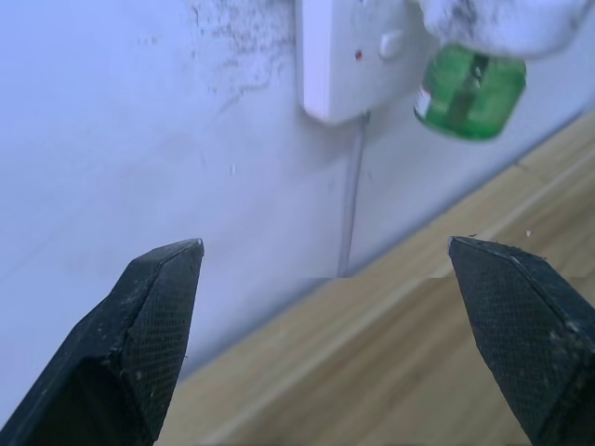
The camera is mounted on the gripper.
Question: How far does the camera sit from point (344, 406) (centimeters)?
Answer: That's 25.7 cm.

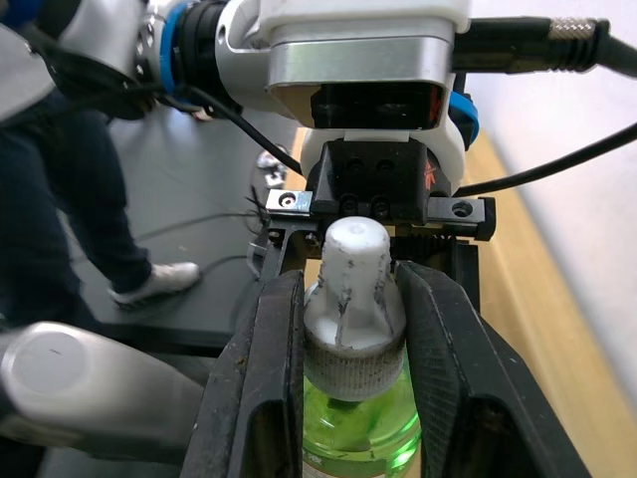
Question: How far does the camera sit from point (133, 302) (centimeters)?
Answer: That's 104.9 cm.

